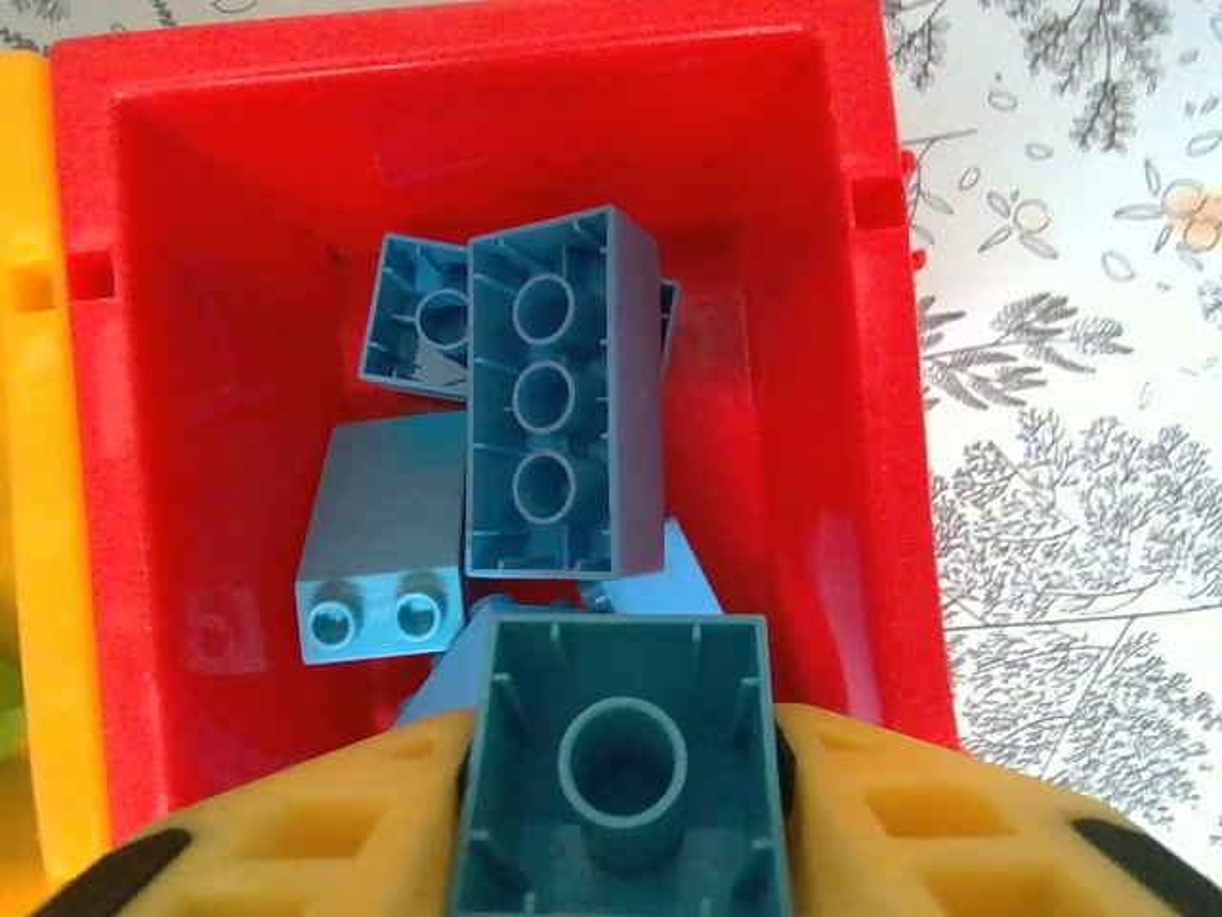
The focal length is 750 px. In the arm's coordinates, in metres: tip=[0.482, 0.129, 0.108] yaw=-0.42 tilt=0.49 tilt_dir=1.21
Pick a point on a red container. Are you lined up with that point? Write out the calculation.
Red container: at (193, 287)
Spot straight below the gripper: (626, 742)
Error right in the image ~ -0.069 m
Error up in the image ~ 0.066 m
Image right, in the arm's axes = (cos(yaw), sin(yaw)) = (cos(-0.42), sin(-0.42)) = (0.913, -0.408)
Image up, in the arm's axes = (-sin(yaw), cos(yaw)) = (0.408, 0.913)
Move = error right * image right + error up * image up = -0.069 * (0.913, -0.408) + 0.066 * (0.408, 0.913) = (-0.036, 0.088) m
New position = tip + move = (0.482, 0.129) + (-0.036, 0.088) = (0.446, 0.217) m
Length of the move = sqrt((-0.036)**2 + 0.088**2) = 0.095 m
Lined up (within 0.02 m)? 0.095 >= 0.02, so no
